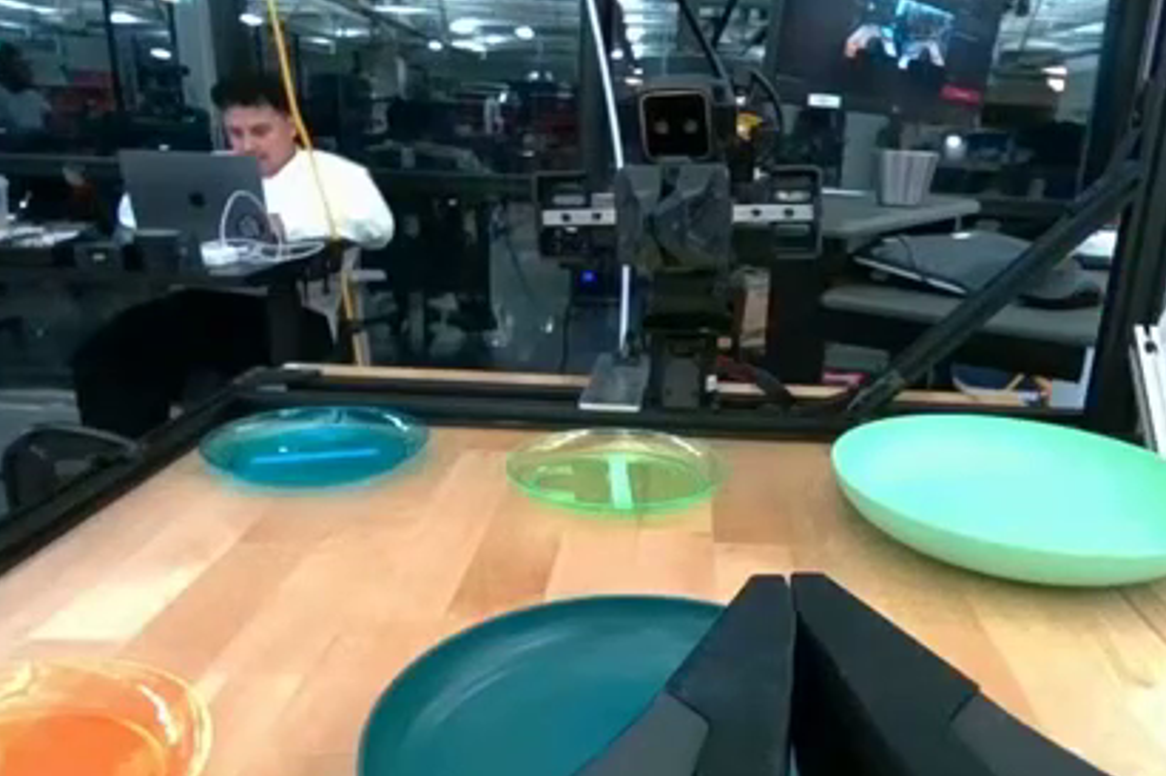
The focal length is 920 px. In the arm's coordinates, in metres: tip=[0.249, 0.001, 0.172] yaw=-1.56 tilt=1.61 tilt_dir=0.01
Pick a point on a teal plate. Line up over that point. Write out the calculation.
Teal plate: at (490, 740)
Spot straight below the gripper: below the image
Error right in the image ≈ -0.083 m
Error up in the image ≈ 0.224 m
Image right, in the arm's axes = (cos(yaw), sin(yaw)) = (cos(-1.56), sin(-1.56)) = (0.011, -1.000)
Image up, in the arm's axes = (-sin(yaw), cos(yaw)) = (1.000, 0.011)
Move = error right × image right + error up × image up = -0.083 × (0.011, -1.000) + 0.224 × (1.000, 0.011) = (0.223, 0.085) m
New position = tip + move = (0.249, 0.001) + (0.223, 0.085) = (0.472, 0.086) m
Length of the move = √(0.223² + 0.085²) = 0.239 m
Lined up to begin with (within 0.02 m)? 0.239 ≥ 0.02, so no
